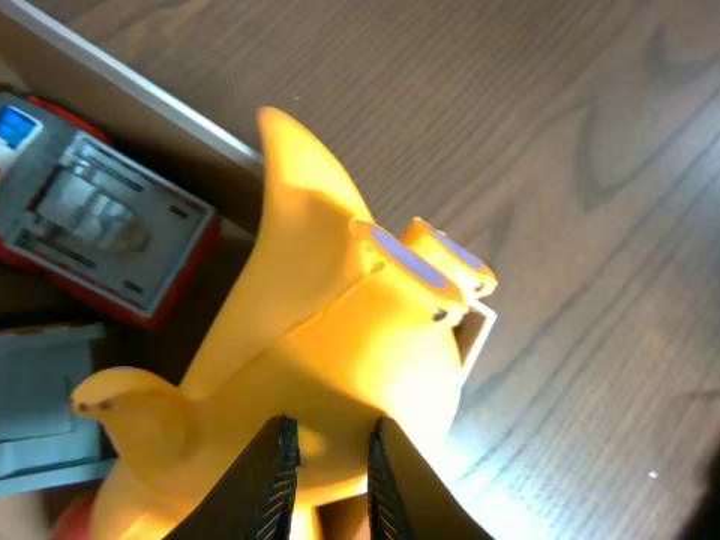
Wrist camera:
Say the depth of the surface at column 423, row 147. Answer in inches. Approx. 10 in
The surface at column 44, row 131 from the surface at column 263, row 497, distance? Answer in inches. Approx. 5 in
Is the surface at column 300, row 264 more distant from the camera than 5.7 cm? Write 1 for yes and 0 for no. 1
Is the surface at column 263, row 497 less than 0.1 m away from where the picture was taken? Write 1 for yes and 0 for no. 1
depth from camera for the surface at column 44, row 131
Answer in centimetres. Approx. 14 cm
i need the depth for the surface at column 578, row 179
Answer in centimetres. Approx. 28 cm
